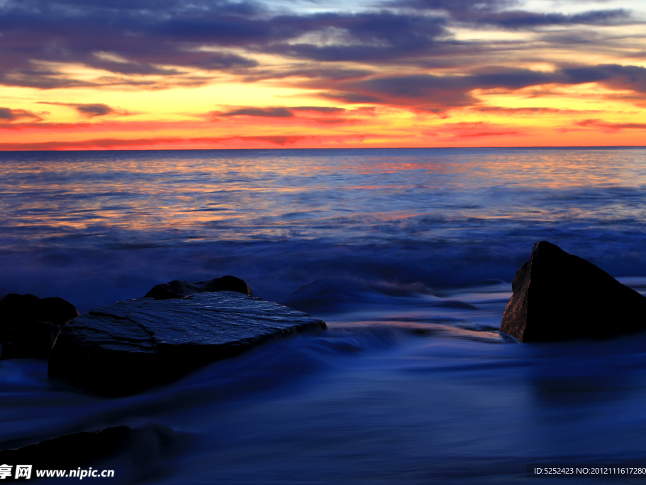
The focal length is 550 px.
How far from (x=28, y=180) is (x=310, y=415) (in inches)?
1186

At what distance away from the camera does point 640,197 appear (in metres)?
17.8

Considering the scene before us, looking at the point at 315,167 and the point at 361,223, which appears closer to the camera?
the point at 361,223

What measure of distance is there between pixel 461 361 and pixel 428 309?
2.72m

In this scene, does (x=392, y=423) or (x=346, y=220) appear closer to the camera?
(x=392, y=423)

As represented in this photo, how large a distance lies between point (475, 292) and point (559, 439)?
5431 mm

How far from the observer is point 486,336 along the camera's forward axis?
179 inches

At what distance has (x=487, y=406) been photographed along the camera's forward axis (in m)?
2.84

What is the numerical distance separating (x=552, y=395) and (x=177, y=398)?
6.64ft

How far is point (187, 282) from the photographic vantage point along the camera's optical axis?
5.35m

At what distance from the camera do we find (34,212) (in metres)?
15.0

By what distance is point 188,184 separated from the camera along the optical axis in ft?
85.4

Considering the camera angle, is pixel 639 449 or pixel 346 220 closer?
pixel 639 449

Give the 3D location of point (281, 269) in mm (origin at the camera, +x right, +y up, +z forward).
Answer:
(-706, -455, 9373)

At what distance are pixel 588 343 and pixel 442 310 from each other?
261 cm

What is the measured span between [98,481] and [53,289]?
6.86 meters

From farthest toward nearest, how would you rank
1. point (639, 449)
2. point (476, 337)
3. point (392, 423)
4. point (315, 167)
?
point (315, 167), point (476, 337), point (392, 423), point (639, 449)

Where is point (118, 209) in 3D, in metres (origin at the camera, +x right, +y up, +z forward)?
(-5.87, 0.95, 15.94)

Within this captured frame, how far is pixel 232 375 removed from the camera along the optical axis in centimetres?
329

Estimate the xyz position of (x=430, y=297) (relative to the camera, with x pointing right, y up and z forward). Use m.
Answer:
(1.45, -0.75, 7.50)

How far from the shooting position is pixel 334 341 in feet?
13.1

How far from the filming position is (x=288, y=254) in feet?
33.4

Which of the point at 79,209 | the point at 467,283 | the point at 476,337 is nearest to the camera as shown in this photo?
the point at 476,337
